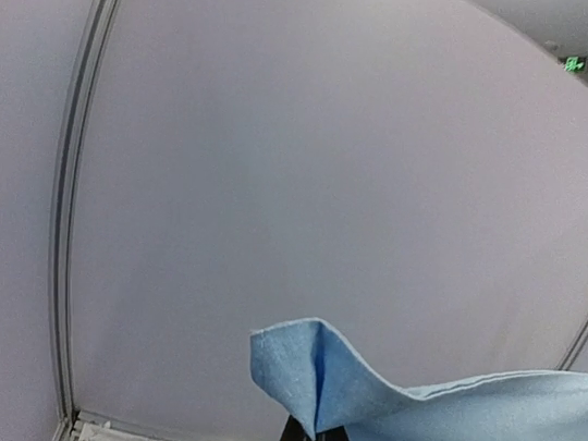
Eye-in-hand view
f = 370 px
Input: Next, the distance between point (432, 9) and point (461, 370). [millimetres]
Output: Somewhere around 717 millimetres.
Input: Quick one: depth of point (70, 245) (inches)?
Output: 20.5 inches or so.
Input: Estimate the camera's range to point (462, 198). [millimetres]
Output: 581 millimetres from the camera.
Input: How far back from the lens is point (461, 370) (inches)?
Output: 27.9 inches or so.
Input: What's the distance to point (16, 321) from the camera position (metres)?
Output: Point (16, 321) sits about 0.401 metres away.
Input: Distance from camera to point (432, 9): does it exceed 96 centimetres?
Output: no
